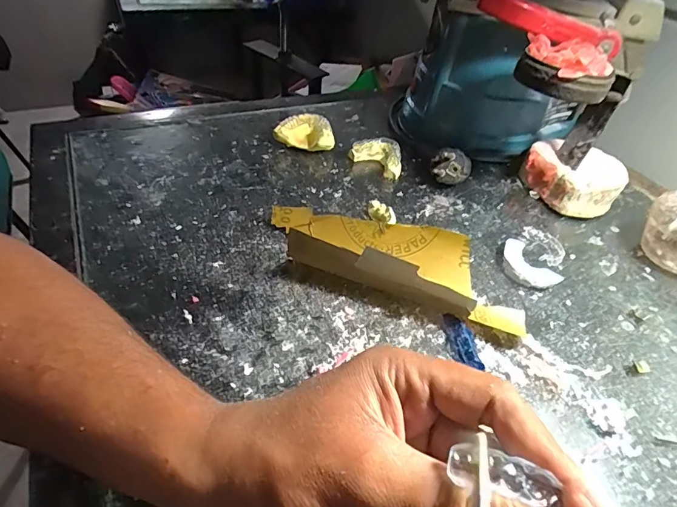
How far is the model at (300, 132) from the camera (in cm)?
47.9
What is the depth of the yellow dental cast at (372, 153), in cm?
46.3
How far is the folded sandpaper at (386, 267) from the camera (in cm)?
33.0
